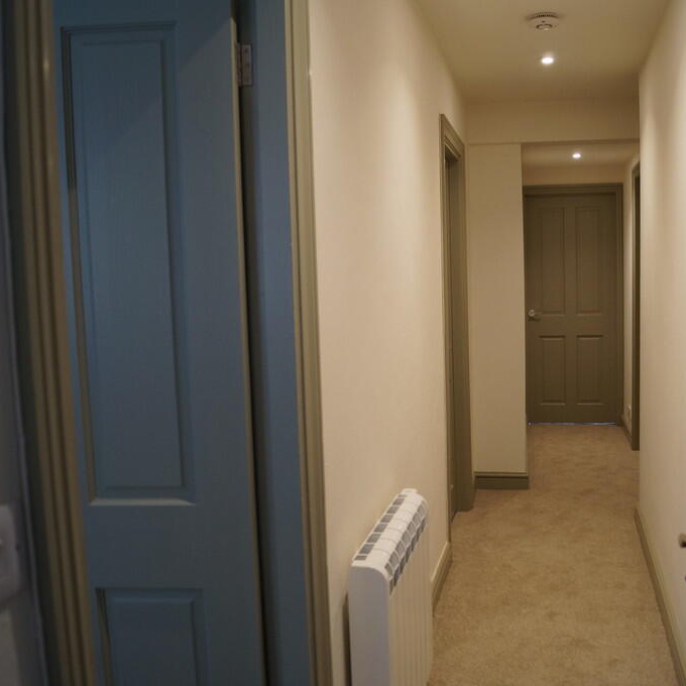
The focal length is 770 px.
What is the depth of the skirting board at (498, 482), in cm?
476.8
